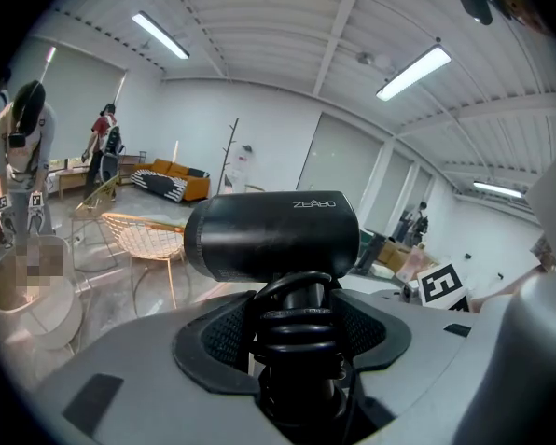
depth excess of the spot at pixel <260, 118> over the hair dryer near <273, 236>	2.40 m
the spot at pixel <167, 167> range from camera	2.67 m
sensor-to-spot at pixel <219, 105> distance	2.41 m
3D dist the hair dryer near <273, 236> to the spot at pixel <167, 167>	3.79 m
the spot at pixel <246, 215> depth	0.09 m
